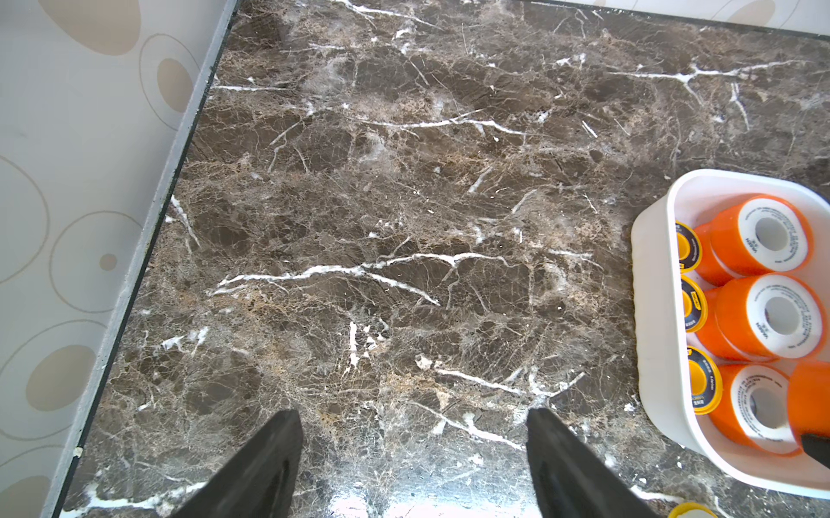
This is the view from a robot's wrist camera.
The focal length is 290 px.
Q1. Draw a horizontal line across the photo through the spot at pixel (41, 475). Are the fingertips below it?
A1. No.

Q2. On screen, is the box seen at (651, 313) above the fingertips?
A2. Yes.

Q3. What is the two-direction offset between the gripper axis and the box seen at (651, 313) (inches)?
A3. Right 8.9 inches, down 3.1 inches.

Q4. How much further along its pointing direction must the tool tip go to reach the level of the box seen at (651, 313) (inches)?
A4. 6.3 inches.

